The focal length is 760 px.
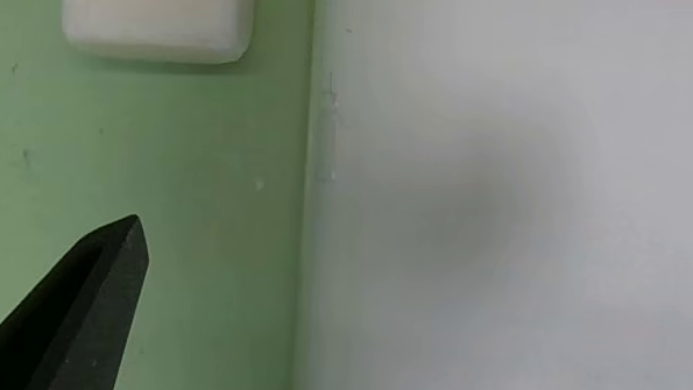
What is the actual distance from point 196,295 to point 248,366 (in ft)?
0.100

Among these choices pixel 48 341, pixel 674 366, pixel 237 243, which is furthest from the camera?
pixel 237 243

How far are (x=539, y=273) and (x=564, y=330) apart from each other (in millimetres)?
20

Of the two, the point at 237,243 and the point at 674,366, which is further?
the point at 237,243

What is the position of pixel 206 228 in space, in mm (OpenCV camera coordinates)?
(-48, 12, 264)

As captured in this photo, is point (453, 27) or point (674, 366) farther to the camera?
point (453, 27)

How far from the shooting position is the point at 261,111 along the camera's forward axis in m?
0.269

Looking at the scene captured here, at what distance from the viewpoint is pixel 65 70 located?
28.2 cm

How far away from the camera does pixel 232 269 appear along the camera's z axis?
0.261 m

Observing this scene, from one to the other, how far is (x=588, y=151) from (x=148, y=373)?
16.6 cm

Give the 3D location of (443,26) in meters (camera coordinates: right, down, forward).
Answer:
(0.033, -0.057, 0.265)

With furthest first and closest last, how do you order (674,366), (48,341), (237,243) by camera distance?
1. (237,243)
2. (674,366)
3. (48,341)

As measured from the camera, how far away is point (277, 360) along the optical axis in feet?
0.830

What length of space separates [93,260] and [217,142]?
0.159m

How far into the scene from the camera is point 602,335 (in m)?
0.240

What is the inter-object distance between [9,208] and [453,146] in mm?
159

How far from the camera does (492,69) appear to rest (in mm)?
260

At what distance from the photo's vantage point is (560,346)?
24.1 centimetres

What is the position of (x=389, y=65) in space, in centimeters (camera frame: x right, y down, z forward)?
(1.5, -4.3, 26.5)

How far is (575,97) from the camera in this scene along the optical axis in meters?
0.254

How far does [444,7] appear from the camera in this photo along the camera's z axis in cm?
26.6

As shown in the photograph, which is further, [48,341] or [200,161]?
[200,161]

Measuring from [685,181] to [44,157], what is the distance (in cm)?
22.0
